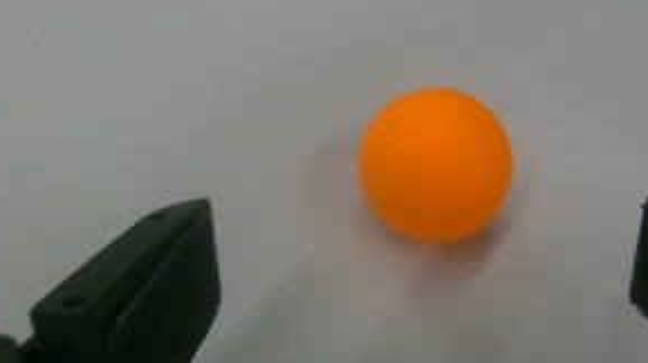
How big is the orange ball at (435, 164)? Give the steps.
Physical span ≈ 3.7 cm
Endpoints: (359, 164), (512, 164)
Apparent span = 512 - 359 = 153 px
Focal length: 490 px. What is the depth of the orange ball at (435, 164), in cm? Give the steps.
Depth = focal length * physical span / apparent span = 490 * 3.7 / 153 = 11.8 cm
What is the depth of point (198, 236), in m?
0.080
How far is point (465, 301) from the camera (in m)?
0.128
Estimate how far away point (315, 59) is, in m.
0.178
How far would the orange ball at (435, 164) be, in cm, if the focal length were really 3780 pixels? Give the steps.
Depth = focal length * physical span / apparent span = 3780 * 3.7 / 153 = 91.4 cm
